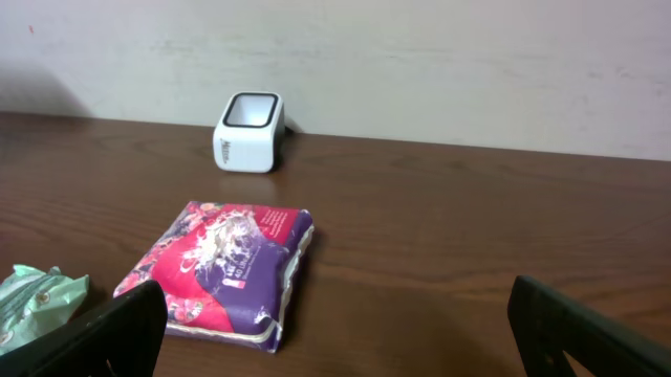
At what distance from the camera does the spot at column 355, row 274 appear in cm? Don't use digits.
thirty-three centimetres
does the camera sit more than 50 centimetres from the spot at column 471, row 347
Write 1 for yes and 0 for no.
0
the spot at column 310, row 180 vs the spot at column 239, row 329, which is further away
the spot at column 310, row 180
